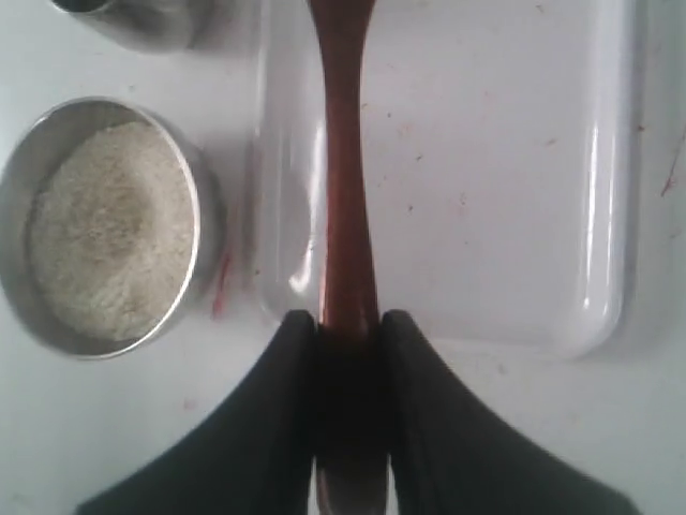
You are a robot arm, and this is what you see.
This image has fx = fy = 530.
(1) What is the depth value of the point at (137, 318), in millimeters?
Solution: 320 millimeters
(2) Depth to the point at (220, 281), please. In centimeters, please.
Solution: 33.8 centimeters
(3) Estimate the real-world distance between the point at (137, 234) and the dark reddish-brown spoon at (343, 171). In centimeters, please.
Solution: 24.4 centimeters
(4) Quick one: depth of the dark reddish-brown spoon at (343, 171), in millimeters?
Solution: 116 millimeters
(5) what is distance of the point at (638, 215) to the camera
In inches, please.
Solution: 10.5 inches
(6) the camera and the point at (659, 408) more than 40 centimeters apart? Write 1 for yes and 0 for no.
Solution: 0
